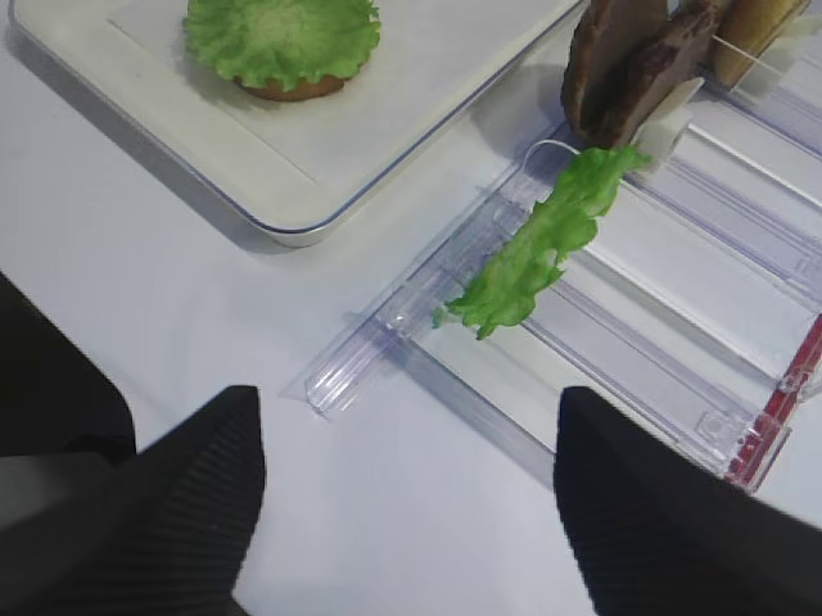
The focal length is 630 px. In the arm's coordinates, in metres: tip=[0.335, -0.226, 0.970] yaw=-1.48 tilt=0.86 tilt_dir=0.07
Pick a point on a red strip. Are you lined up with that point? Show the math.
Red strip: at (780, 407)
Going straight down, the gripper lands at: (397, 527)
Gap right in the image ≈ 0.184 m
Gap up in the image ≈ 0.058 m
Image right, in the arm's axes = (cos(yaw), sin(yaw)) = (cos(-1.48), sin(-1.48)) = (0.091, -0.996)
Image up, in the arm's axes = (-sin(yaw), cos(yaw)) = (0.996, 0.091)
Move = gap right × image right + gap up × image up = 0.184 × (0.091, -0.996) + 0.058 × (0.996, 0.091) = (0.075, -0.178) m
New position = tip + move = (0.335, -0.226) + (0.075, -0.178) = (0.410, -0.404) m
Distance to move = √(0.075² + (-0.178)²) = 0.193 m
Lined up (within 0.02 m)? 0.193 ≥ 0.02, so no
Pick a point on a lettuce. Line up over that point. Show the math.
Lettuce: at (501, 298)
Going straight down, the gripper lands at: (397, 527)
Gap right in the image ≈ 0.039 m
Gap up in the image ≈ 0.078 m
Image right, in the arm's axes = (cos(yaw), sin(yaw)) = (cos(-1.48), sin(-1.48)) = (0.091, -0.996)
Image up, in the arm's axes = (-sin(yaw), cos(yaw)) = (0.996, 0.091)
Move = gap right × image right + gap up × image up = 0.039 × (0.091, -0.996) + 0.078 × (0.996, 0.091) = (0.081, -0.032) m
New position = tip + move = (0.335, -0.226) + (0.081, -0.032) = (0.416, -0.258) m
Distance to move = √(0.081² + (-0.032)²) = 0.087 m
Lined up to begin with (within 0.02 m)? 0.087 ≥ 0.02, so no
